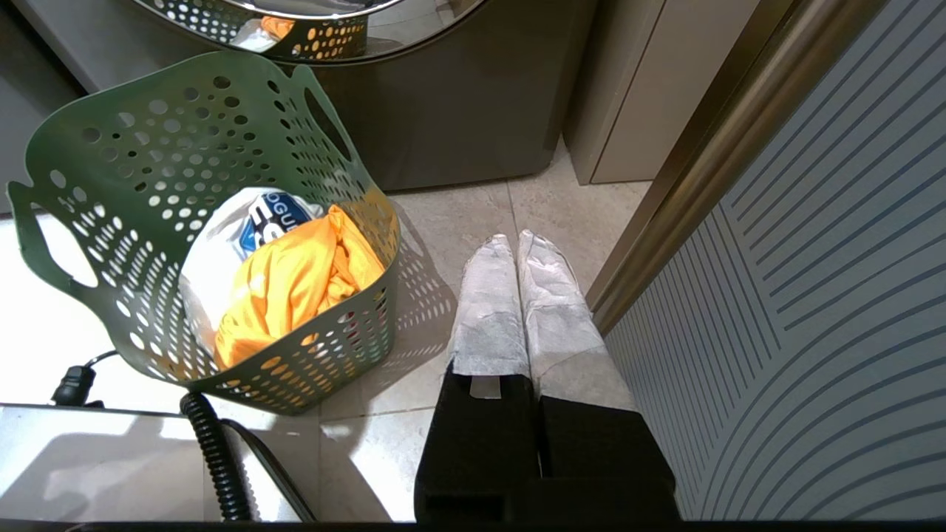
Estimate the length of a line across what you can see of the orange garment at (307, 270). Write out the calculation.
Real size ≈ 21.1 cm
Opposite edges: (219, 323), (363, 237)
Size in the image = √((363 − 219)² + (323 − 237)²) = 168 px
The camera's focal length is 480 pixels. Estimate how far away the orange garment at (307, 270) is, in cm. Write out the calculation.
Depth = focal length × real size ÷ size in the image = 480 × 21.1 ÷ 168 = 60.3 cm
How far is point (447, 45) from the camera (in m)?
0.594
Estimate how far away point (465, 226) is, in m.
0.835
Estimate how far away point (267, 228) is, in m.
0.645
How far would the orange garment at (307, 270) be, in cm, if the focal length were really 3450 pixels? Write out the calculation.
Depth = focal length × real size ÷ size in the image = 3450 × 21.1 ÷ 168 = 433.3 cm
